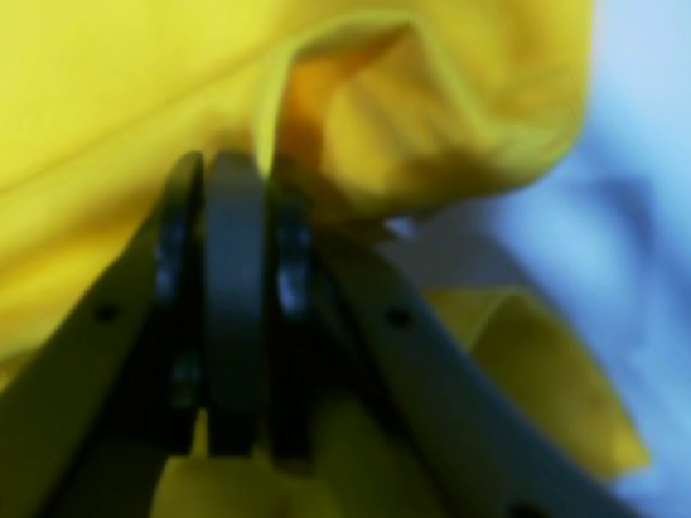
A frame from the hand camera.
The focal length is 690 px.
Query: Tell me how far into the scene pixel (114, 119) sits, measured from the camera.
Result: approx. 5.2 inches
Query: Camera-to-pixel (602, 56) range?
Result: approx. 5.5 inches
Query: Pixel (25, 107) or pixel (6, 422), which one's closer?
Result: pixel (6, 422)
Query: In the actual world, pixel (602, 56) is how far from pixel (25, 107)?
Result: approx. 4.4 inches
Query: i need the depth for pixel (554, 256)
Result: approx. 5.8 inches
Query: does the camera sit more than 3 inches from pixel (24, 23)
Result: yes
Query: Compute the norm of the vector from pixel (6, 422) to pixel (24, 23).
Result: approx. 3.7 inches
